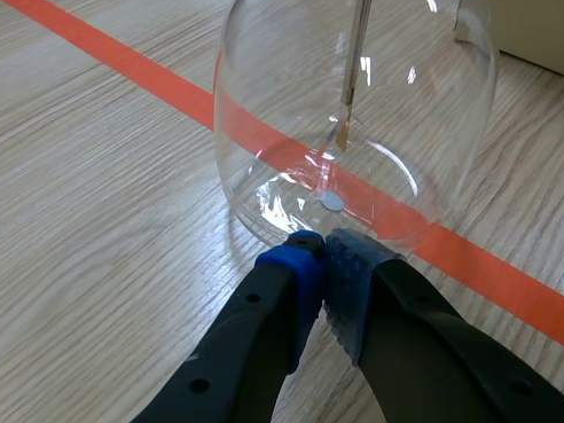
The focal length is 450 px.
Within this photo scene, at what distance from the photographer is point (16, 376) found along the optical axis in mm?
145

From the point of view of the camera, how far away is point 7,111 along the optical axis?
0.233 metres

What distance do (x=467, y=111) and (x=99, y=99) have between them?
0.182 metres

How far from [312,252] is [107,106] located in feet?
0.549

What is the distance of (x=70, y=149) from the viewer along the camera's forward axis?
21.4cm

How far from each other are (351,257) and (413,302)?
2.3 centimetres

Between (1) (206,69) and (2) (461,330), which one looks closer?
(2) (461,330)

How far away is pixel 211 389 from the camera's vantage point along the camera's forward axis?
66 mm

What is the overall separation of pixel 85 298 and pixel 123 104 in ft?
0.370

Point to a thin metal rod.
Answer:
(360,28)

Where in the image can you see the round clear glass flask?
(355, 120)

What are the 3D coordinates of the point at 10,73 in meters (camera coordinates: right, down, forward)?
(-0.150, -0.076, 0.253)

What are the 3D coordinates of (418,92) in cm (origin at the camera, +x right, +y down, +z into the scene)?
(4.2, -3.6, 13.8)

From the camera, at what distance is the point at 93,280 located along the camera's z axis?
0.168 m

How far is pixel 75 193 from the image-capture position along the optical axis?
197 millimetres

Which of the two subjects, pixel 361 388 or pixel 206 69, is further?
pixel 206 69

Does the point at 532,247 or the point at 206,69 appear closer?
the point at 532,247

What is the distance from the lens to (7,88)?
24.5 centimetres

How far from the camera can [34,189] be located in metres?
0.198
